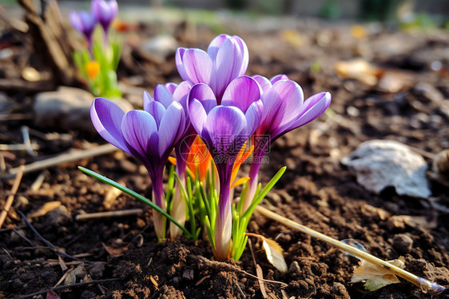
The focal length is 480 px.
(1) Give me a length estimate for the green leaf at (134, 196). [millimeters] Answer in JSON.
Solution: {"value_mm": 77}
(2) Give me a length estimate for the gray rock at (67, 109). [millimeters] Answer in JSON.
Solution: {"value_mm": 104}
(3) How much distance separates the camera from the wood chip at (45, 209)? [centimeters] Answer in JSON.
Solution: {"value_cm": 37.6}
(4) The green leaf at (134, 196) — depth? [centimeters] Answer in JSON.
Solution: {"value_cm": 28.9}
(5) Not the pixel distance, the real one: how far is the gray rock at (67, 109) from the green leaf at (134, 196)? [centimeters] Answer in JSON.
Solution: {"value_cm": 25.2}
